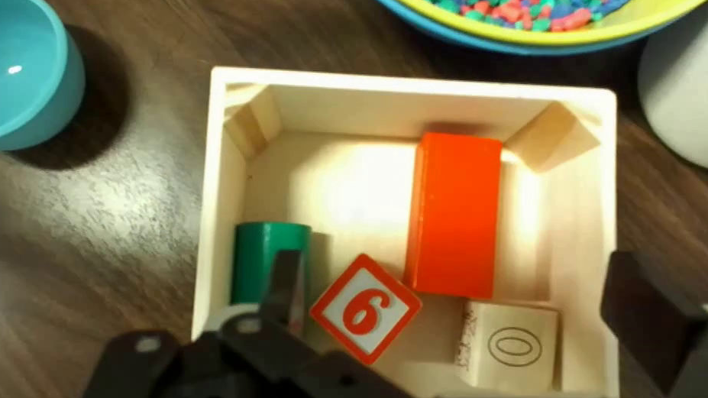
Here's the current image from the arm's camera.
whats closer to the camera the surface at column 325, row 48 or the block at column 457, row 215 The block at column 457, row 215 is nearer.
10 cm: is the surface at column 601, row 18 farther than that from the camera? yes
